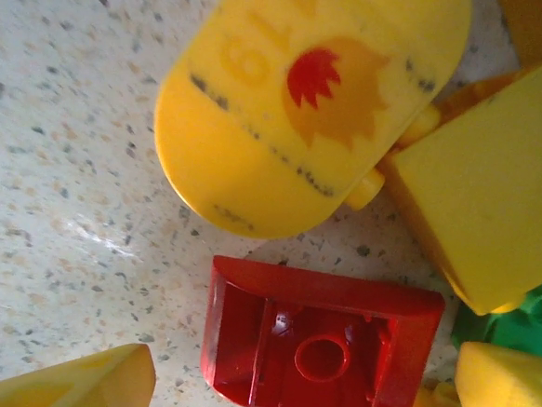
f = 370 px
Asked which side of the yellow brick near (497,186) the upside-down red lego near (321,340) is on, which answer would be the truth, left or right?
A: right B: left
B
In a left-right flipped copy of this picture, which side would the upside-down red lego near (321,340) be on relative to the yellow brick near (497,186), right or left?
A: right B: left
A
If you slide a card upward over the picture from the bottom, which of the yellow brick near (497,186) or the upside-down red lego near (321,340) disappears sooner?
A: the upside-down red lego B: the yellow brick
A
